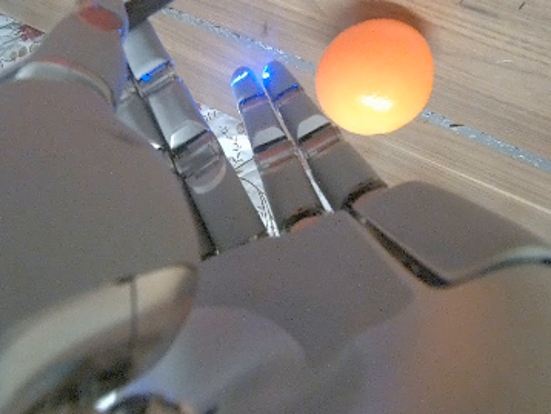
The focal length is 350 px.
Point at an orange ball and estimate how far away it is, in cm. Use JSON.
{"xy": [376, 73], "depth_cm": 21.5}
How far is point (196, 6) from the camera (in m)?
0.338
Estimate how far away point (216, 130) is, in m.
0.615
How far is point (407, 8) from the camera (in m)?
0.225
